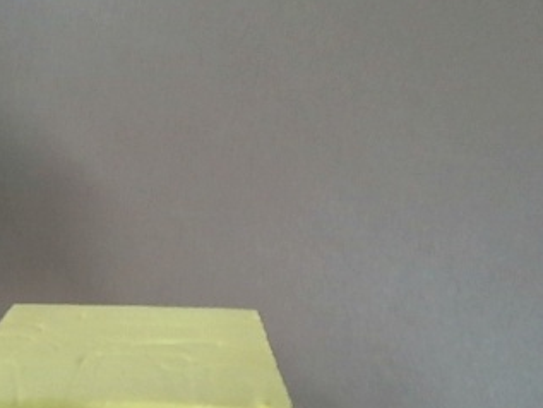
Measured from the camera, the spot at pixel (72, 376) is 12.3 centimeters away.
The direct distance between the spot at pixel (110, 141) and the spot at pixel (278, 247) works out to 9.4 centimeters.
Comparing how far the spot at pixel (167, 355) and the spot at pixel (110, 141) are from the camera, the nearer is the spot at pixel (167, 355).
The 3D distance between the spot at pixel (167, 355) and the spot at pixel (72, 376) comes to 2.2 centimeters.
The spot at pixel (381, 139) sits 32.5 centimeters from the camera.
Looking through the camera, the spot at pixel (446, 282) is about 33.4 centimeters away.
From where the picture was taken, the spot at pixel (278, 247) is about 32.1 centimeters away.
